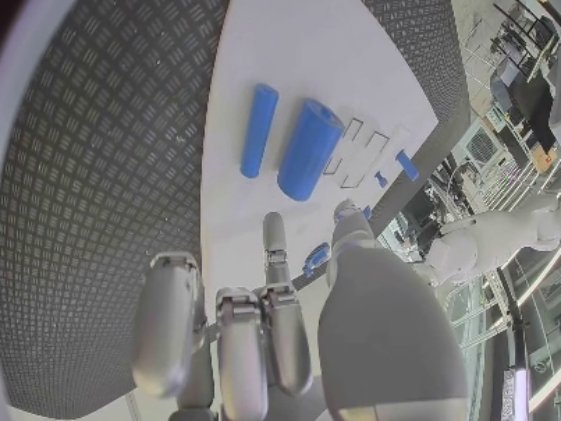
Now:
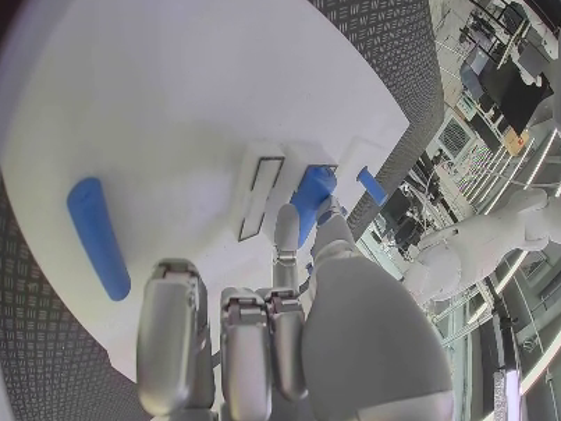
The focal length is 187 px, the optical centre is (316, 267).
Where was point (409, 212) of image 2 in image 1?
[433, 215]
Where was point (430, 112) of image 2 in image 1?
[456, 113]
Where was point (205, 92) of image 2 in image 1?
[333, 68]
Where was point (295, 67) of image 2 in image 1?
[374, 68]
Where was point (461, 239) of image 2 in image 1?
[478, 228]
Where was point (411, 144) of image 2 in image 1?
[438, 142]
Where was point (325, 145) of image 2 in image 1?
[379, 123]
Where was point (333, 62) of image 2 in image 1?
[393, 68]
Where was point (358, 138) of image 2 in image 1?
[400, 124]
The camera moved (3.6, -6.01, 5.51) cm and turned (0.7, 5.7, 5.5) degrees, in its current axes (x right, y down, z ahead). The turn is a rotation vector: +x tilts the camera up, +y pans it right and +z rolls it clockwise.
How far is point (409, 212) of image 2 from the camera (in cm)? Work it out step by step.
Same point in image 1: (433, 215)
Lens distortion: too large to triangulate
Depth by eye ~ 164.8 cm
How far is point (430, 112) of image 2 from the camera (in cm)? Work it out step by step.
Same point in image 1: (456, 113)
Lens distortion: too large to triangulate
Depth by eye ~ 29.6 cm
